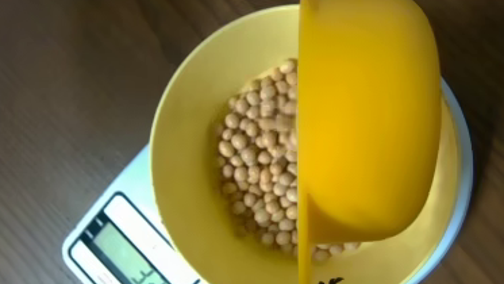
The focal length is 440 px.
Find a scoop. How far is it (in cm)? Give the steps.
Pixel: (369, 73)
Endpoints: (298, 181), (431, 182)
Apparent size = sqrt((431 - 298)^2 + (182 - 181)^2) = 133 px
True size ≈ 3.0 cm
Depth = focal length * true size / apparent size = 440 * 3.0 / 133 = 9.9 cm
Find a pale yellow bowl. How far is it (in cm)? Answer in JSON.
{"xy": [246, 269], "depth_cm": 19.0}
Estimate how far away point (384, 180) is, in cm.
9.3
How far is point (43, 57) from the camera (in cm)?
26.7
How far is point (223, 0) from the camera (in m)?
0.251
